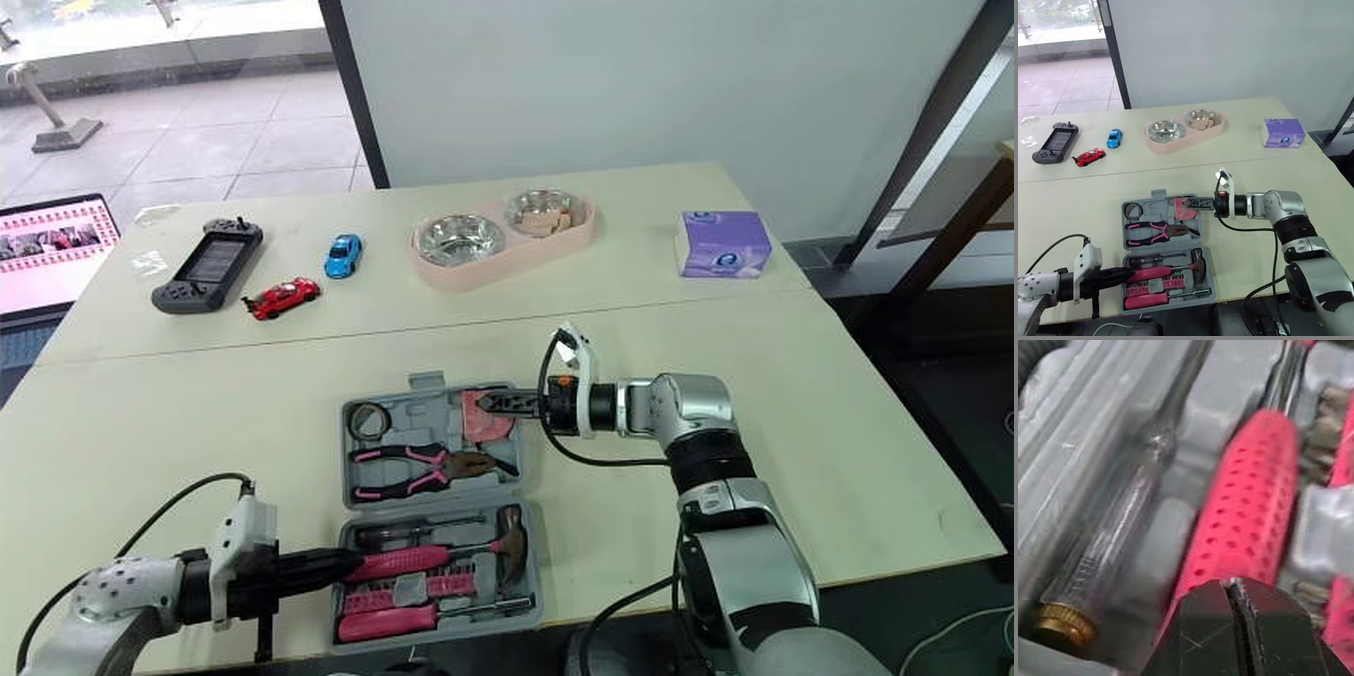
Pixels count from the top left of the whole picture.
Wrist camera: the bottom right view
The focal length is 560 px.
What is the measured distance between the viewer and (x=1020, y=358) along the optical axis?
15.0 centimetres

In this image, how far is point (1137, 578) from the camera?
0.416 ft

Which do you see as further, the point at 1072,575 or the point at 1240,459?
the point at 1240,459

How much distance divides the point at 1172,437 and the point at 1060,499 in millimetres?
40

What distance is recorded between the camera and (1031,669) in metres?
0.101

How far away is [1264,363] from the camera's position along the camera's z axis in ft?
0.601

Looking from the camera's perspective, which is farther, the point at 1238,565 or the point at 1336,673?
the point at 1238,565

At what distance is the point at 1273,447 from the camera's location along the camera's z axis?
155 mm

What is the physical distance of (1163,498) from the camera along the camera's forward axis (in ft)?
0.462

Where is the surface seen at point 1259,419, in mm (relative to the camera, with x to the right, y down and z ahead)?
(21, -25, 164)

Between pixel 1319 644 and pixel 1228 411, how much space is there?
0.104 m

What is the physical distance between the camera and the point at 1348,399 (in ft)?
0.609

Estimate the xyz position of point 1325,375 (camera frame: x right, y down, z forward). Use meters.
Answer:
(0.047, -0.044, 0.191)

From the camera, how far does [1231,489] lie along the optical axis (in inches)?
5.61

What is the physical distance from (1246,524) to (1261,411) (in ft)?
0.158

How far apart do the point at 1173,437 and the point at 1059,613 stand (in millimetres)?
64

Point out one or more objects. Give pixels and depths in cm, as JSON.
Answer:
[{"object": "hammer handle", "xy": [1246, 521], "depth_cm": 13.5}]

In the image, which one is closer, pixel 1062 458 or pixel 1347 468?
pixel 1062 458
